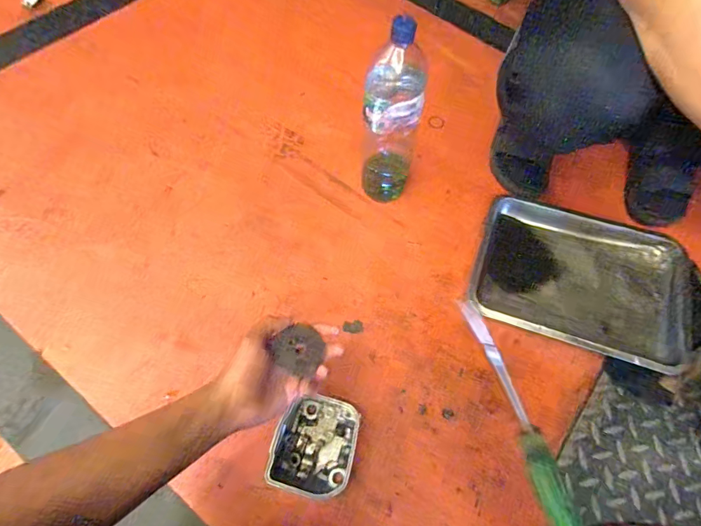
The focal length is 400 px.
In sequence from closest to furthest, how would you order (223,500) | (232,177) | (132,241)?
(223,500), (132,241), (232,177)

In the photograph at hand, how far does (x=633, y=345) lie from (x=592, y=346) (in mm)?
63

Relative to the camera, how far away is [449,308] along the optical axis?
0.651 meters

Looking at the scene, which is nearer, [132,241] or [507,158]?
[132,241]

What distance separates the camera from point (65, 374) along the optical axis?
622 mm

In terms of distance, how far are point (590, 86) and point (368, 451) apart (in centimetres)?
76.7

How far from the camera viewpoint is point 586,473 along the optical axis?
0.548 meters

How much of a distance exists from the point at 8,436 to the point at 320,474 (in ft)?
1.482

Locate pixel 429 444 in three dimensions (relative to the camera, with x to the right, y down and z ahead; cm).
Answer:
(11.9, 26.9, 57.2)

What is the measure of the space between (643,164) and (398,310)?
1.968ft

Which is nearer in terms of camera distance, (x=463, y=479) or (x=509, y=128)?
(x=463, y=479)

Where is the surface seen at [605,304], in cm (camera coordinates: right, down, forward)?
(43.6, 7.1, 64.9)

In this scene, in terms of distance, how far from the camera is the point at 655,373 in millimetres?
576

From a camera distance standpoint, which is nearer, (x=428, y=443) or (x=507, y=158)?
(x=428, y=443)

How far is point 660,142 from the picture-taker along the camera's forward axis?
760mm

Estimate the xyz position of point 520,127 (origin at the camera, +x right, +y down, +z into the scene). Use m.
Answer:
(0.339, -0.266, 0.780)

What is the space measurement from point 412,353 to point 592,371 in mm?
286

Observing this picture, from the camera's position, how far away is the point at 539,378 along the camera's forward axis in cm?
60.1

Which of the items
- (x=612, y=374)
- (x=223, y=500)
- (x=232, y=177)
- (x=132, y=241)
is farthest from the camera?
(x=232, y=177)

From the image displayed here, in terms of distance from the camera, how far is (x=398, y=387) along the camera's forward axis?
0.605m

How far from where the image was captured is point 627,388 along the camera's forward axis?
590 mm

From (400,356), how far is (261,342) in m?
0.261

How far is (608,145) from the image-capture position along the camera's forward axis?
30.73 inches
